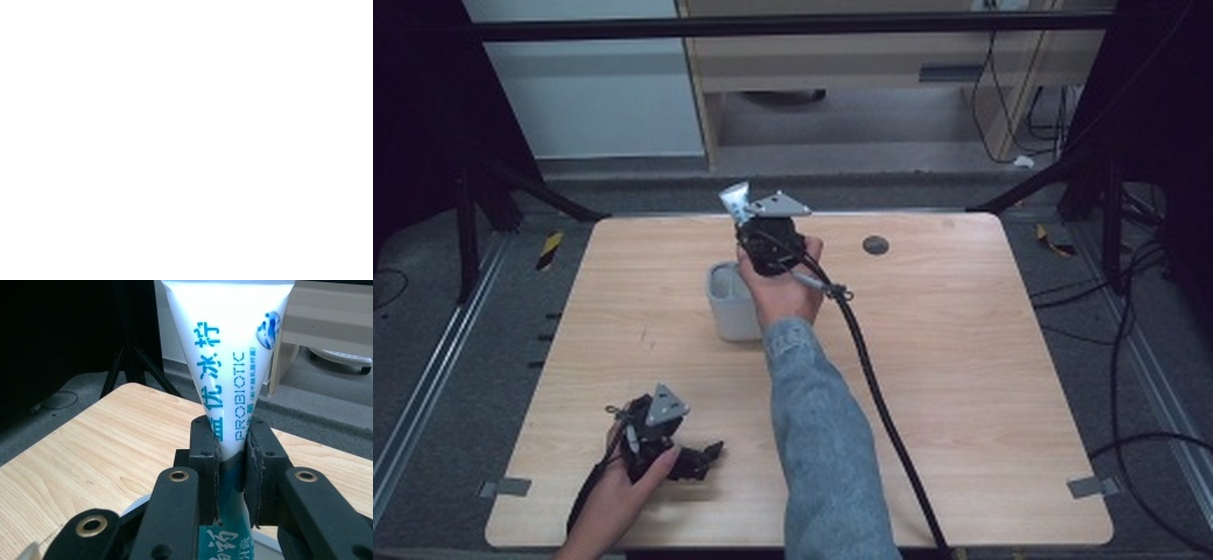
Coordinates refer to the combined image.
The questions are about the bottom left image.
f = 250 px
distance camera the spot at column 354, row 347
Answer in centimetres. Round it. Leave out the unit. 106
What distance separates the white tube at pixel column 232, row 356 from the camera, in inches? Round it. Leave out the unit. 3
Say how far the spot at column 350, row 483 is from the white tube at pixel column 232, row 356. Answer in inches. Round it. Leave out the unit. 12
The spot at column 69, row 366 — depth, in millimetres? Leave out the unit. 1477
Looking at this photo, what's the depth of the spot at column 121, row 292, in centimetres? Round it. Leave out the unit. 118
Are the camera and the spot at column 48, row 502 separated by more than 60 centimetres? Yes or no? No
